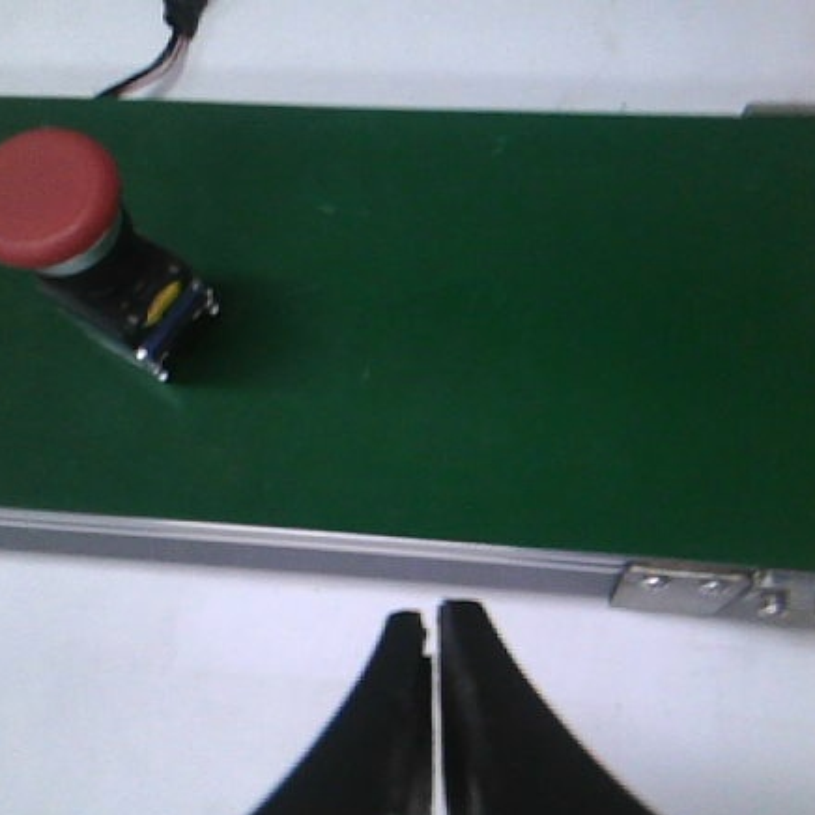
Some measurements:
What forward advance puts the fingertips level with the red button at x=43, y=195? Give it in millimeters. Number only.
120

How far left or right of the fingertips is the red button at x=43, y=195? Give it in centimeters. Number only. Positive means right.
-9.2

